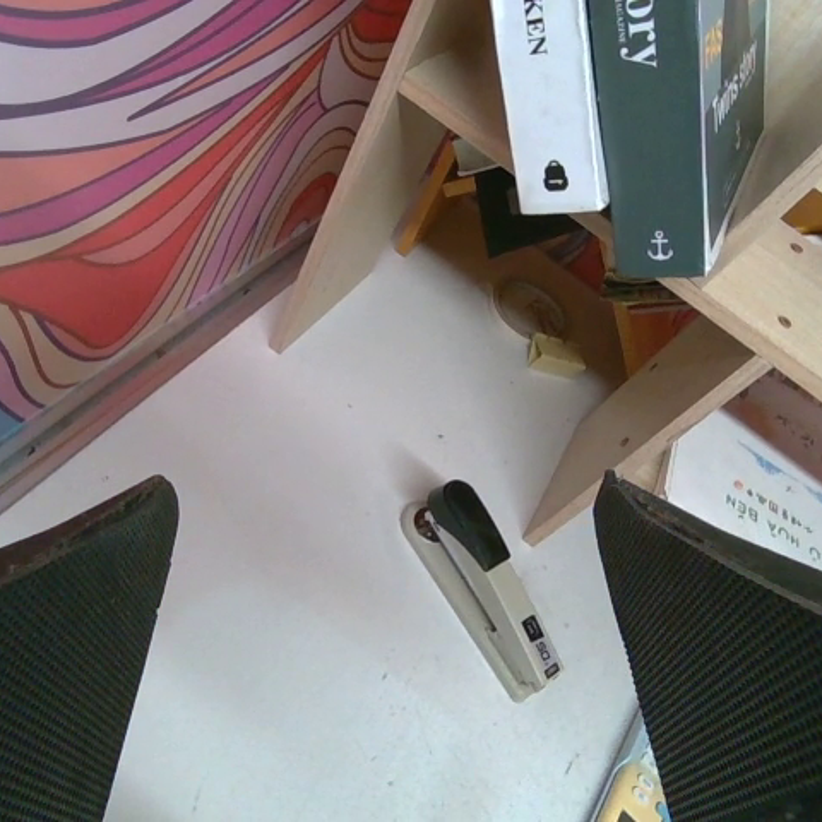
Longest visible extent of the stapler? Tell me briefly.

Taking its longest dimension, the stapler measures about 14.2 cm.

